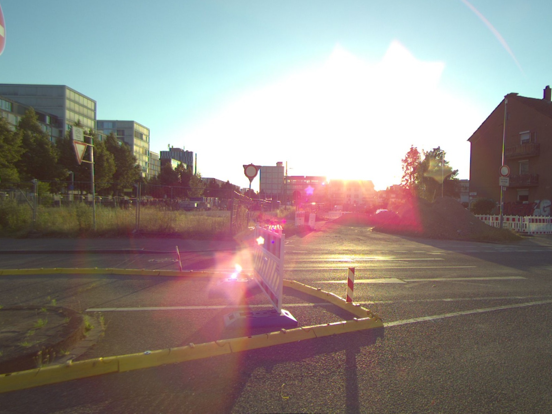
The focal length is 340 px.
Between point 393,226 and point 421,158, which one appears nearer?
point 393,226

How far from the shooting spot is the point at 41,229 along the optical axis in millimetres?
12608

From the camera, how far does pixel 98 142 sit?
187 ft

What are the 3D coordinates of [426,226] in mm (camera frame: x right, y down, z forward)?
(8434, 1048, 18603)

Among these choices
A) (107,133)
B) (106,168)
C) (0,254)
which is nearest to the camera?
(0,254)

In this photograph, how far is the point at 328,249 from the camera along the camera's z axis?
1159 centimetres

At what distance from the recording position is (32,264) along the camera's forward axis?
25.7 ft

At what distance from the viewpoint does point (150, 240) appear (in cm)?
1180

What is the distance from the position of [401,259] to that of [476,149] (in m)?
35.4

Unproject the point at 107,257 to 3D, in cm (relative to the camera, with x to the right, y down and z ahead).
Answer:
(-427, 124, 887)

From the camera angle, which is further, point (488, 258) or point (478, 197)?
point (478, 197)

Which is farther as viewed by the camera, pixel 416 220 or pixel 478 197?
pixel 478 197

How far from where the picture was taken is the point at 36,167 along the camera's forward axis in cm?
4544

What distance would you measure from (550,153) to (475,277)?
32272 mm

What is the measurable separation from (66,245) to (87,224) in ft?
9.34

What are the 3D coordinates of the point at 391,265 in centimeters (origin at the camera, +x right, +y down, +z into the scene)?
(287, 141, 830)

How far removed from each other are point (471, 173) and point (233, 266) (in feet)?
129

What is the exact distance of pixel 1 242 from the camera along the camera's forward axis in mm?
10870

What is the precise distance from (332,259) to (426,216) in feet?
42.1

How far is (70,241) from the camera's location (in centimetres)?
1108

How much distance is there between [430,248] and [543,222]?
41.4 feet

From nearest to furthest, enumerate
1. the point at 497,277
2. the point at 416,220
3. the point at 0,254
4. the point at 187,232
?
1. the point at 497,277
2. the point at 0,254
3. the point at 187,232
4. the point at 416,220

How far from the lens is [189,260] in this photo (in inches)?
334
